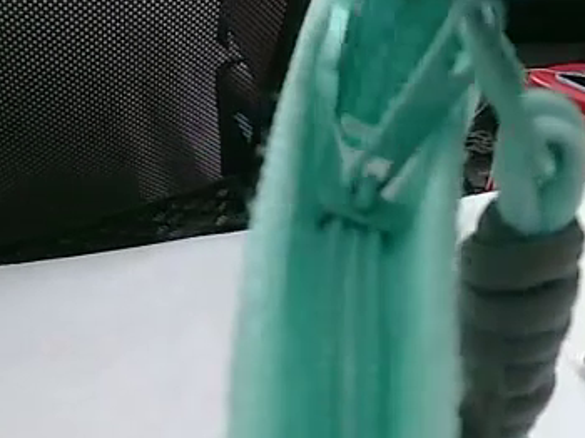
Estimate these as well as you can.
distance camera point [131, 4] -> 54.1 centimetres
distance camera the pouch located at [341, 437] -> 9.0 centimetres
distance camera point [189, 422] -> 31.9 centimetres
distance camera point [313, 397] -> 9.0 centimetres
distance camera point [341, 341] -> 9.1 centimetres
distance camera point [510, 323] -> 11.4 centimetres
